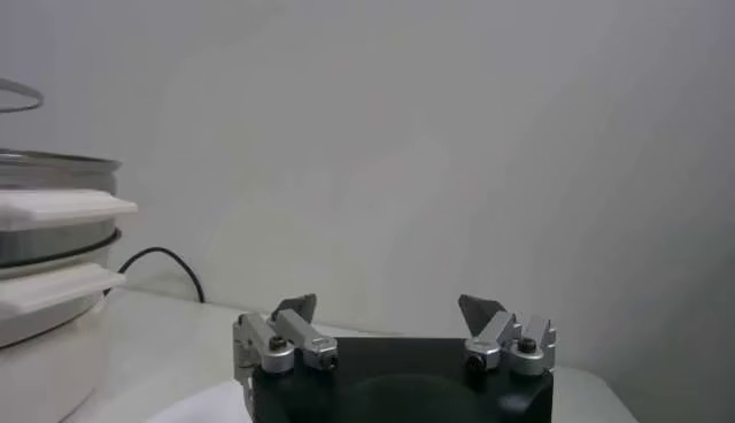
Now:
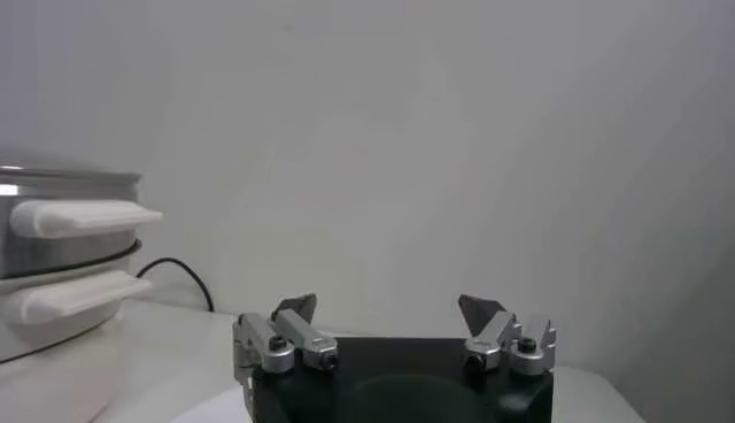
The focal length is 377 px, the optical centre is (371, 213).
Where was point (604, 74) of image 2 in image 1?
[612, 63]
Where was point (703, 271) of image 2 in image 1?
[708, 272]
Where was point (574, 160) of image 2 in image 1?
[578, 154]
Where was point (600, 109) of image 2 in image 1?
[606, 101]
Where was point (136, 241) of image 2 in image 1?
[115, 232]
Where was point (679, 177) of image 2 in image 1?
[687, 174]
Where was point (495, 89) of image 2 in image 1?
[497, 77]
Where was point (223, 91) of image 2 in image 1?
[215, 76]
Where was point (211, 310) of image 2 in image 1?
[202, 301]
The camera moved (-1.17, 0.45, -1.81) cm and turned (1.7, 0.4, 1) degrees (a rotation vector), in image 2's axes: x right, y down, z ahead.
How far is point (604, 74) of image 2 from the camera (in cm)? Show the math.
Match in image 1: (612, 63)
Lens distortion: small
Corrected for the turn = (612, 63) rotated by (-1.7, -0.4, -1) degrees = (603, 72)
Parallax in y = 72 - 74 = -2 px, too small to triangulate
Depth by eye ~ 48.6 cm
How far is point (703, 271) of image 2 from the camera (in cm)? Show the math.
Match in image 1: (708, 272)
Lens distortion: small
Corrected for the turn = (708, 272) rotated by (-1.7, -0.4, -1) degrees = (706, 277)
Parallax in y = 277 - 271 = 6 px, too small to triangulate
Depth by eye ~ 48.3 cm
